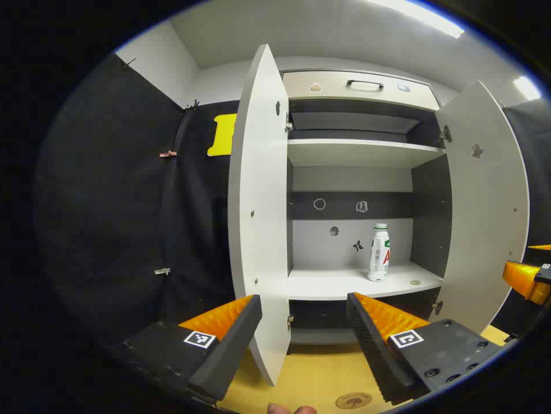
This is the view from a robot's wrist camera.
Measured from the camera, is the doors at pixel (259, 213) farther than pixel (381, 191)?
no
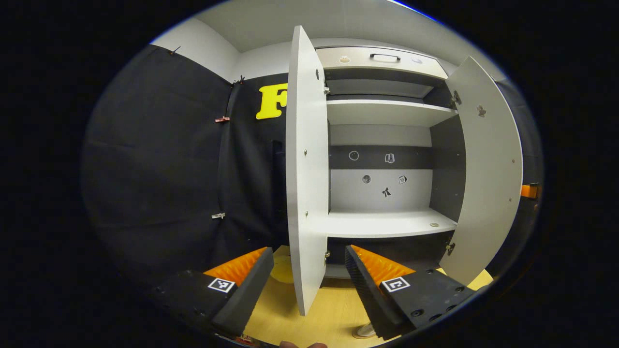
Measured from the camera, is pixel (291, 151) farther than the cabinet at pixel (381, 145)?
no
